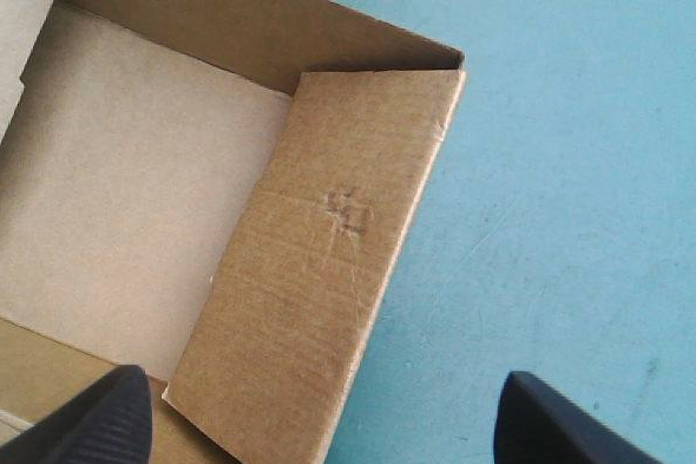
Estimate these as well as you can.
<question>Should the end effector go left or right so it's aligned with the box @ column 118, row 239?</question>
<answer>left</answer>
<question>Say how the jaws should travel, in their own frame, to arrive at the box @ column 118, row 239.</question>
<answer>114 millimetres to the left, 35 millimetres down, 209 millimetres forward</answer>
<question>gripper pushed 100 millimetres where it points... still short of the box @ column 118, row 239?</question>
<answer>Yep</answer>
